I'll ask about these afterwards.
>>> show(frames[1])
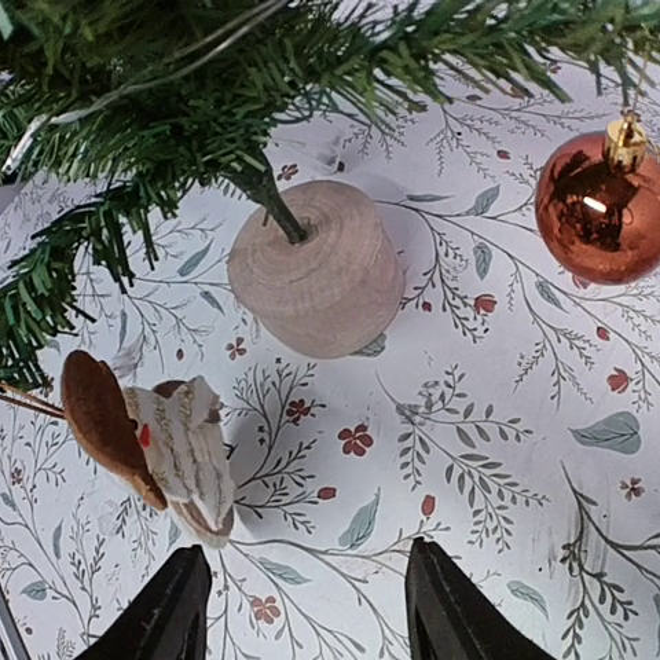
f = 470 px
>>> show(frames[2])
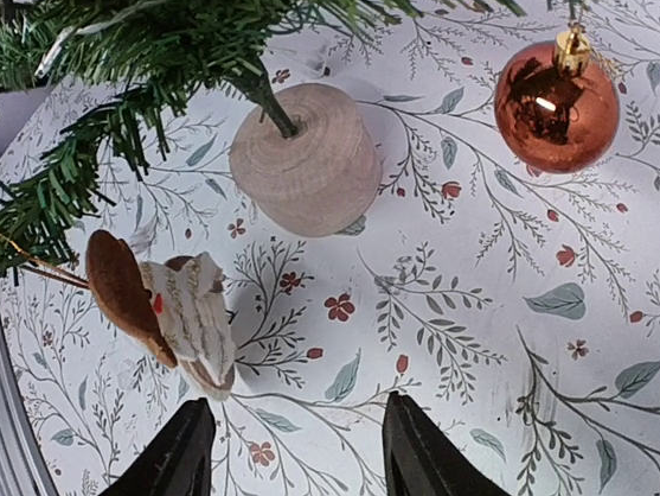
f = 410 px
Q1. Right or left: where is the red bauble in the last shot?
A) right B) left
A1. A

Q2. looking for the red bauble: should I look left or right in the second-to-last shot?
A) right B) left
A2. A

